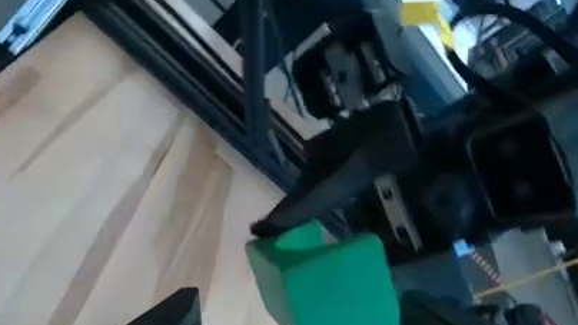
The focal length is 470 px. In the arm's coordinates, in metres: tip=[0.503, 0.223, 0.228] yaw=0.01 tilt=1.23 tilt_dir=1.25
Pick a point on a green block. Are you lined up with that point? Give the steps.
Green block: pixel (329, 297)
Going straight down, the gripper lands: below the picture
Error right in the picture: about 0.024 m
Error up in the picture: about 0.021 m
Picture right, in the arm's axes = (cos(yaw), sin(yaw)) = (cos(0.01), sin(0.01)) = (1.000, 0.010)
Picture up, in the arm's axes = (-sin(yaw), cos(yaw)) = (-0.010, 1.000)
Move = error right * picture right + error up * picture up = 0.024 * (1.000, 0.010) + 0.021 * (-0.010, 1.000) = (0.024, 0.021) m
Goal = tip + move = (0.503, 0.223) + (0.024, 0.021) = (0.527, 0.244) m
Distance to move = sqrt(0.024^2 + 0.021^2) = 0.032 m
Lined up (within 0.02 m)? 0.032 >= 0.02, so no
